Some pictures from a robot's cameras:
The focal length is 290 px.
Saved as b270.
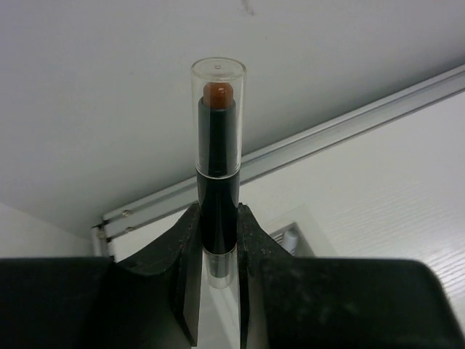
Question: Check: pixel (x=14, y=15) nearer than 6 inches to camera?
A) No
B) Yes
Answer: A

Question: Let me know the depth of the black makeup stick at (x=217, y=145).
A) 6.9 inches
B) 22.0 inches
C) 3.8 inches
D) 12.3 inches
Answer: C

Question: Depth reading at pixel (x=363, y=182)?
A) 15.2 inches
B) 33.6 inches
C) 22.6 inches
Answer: A

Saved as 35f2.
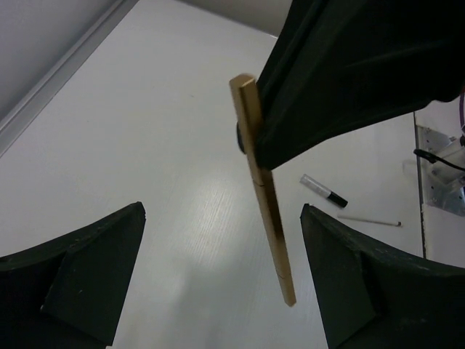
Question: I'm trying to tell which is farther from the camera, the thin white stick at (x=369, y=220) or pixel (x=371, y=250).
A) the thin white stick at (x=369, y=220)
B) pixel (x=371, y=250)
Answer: A

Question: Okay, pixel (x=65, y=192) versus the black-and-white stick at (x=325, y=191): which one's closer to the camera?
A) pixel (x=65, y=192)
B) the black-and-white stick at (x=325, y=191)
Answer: A

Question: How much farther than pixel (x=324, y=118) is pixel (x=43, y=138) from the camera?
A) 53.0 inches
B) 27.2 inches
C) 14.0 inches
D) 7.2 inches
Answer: C

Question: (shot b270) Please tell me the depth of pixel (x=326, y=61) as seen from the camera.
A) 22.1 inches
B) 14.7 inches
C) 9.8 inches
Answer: B

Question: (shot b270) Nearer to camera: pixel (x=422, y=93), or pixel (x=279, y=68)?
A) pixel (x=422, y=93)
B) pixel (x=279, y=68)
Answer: B

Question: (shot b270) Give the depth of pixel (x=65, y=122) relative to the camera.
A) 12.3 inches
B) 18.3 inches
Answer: A

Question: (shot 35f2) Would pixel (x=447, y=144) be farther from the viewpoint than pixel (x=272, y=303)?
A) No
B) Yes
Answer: B

